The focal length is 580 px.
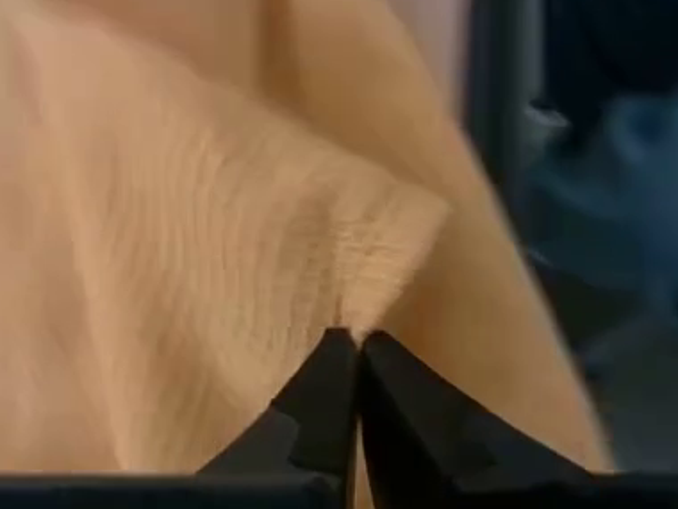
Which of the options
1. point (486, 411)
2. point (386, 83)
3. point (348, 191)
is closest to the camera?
point (486, 411)

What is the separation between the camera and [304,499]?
0.113 feet

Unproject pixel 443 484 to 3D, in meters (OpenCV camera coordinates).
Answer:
(0.011, 0.024, 0.060)

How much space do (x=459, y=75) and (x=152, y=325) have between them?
0.391 feet

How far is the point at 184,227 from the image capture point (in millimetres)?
135

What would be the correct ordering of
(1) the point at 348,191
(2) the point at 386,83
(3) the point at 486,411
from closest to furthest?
(3) the point at 486,411 → (1) the point at 348,191 → (2) the point at 386,83

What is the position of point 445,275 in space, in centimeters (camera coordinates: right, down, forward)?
(2.6, 0.5, 14.4)

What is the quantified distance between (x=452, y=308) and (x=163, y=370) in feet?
0.231

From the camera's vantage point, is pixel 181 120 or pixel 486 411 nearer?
pixel 486 411

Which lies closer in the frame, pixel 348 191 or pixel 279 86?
pixel 348 191

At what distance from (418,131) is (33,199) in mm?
120

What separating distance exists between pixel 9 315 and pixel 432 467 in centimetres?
15.0

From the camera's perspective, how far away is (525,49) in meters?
0.185

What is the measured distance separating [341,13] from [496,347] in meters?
0.104

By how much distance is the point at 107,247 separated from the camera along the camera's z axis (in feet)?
0.471

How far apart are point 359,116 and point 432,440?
0.114 m

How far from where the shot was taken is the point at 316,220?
0.126m

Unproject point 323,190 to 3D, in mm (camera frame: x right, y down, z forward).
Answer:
(-4, -14, 127)

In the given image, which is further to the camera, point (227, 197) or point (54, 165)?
point (54, 165)

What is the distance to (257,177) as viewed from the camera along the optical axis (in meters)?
0.131

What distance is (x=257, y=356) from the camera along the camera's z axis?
125mm

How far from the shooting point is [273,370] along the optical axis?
0.404 feet

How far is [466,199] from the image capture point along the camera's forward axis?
0.150 meters
